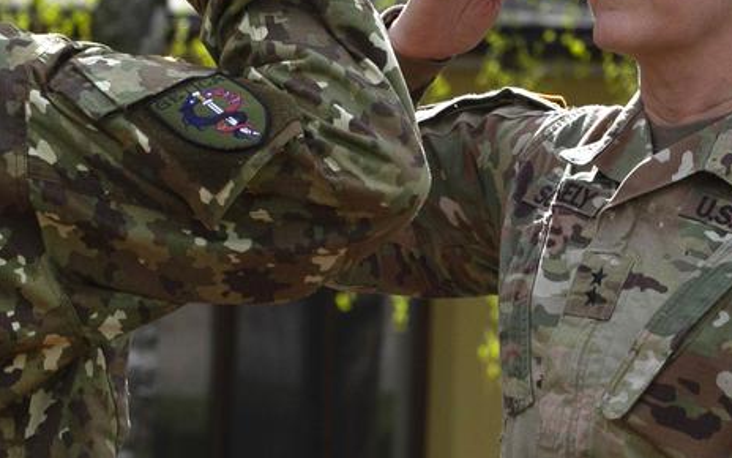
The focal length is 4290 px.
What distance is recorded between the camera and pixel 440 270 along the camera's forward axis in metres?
6.43

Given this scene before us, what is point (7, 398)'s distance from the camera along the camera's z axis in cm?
442

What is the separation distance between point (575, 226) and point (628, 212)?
0.33ft

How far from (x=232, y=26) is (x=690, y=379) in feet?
3.51

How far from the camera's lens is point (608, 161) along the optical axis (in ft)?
19.3

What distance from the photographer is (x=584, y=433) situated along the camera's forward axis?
552 cm

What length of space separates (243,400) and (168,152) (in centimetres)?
1755

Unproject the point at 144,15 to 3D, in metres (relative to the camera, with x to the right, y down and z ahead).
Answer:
(-0.81, -0.78, 15.73)

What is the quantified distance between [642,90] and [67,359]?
1695 millimetres

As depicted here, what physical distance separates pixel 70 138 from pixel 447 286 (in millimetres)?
2197

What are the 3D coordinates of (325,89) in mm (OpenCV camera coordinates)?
(-41, -144, 4424)

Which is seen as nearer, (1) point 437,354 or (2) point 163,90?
(2) point 163,90

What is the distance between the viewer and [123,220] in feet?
14.4

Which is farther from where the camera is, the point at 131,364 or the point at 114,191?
the point at 131,364

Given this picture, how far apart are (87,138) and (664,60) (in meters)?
1.66

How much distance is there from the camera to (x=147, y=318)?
15.1ft

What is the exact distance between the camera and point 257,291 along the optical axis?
4.54 metres

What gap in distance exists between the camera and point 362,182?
440 centimetres

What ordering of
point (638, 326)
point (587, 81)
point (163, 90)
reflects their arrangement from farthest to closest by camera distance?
point (587, 81), point (638, 326), point (163, 90)

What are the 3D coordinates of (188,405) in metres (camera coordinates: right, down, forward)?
(-0.90, 0.89, 21.79)

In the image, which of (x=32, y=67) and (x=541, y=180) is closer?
(x=32, y=67)

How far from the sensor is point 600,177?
5.89 m

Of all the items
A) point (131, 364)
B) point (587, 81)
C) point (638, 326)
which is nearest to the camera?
point (638, 326)
